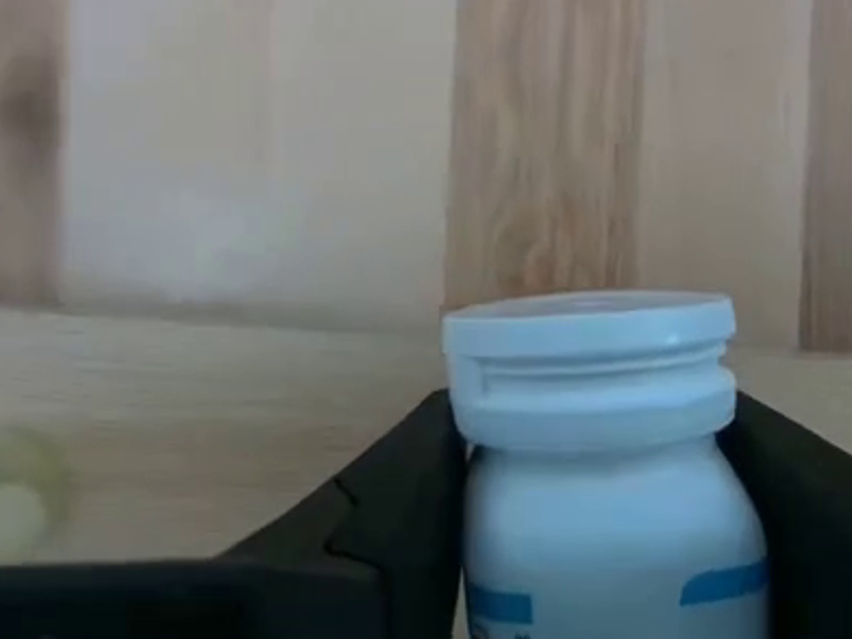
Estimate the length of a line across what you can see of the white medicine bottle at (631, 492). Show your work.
Actual span ≈ 3.3 cm
Edge pixels: (466, 506), (739, 483)
Span in the image = √((739 - 466)² + (506 - 483)²) = 274 px
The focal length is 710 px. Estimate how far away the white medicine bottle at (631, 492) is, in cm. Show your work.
Distance from the camera = focal length × actual span / span in the image = 710 × 3.3 / 274 = 8.6 cm
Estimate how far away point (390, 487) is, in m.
0.073
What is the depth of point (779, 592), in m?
0.080
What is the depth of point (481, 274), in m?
0.172
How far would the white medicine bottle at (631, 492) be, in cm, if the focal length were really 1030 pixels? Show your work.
Distance from the camera = focal length × actual span / span in the image = 1030 × 3.3 / 274 = 12.4 cm
